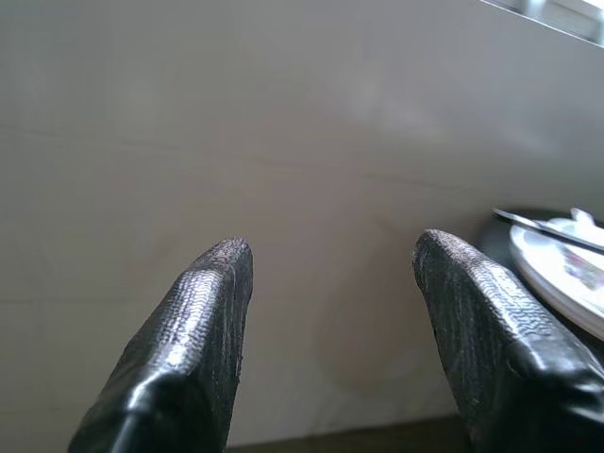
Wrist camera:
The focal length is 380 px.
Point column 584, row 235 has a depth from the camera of 424 millimeters.
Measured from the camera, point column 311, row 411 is 854 millimeters away.
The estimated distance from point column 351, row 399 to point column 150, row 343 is 900 millimeters.
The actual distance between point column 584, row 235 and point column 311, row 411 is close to 661 millimeters.
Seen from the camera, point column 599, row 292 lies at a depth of 393 millimeters.
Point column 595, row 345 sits 340 millimeters from the camera.
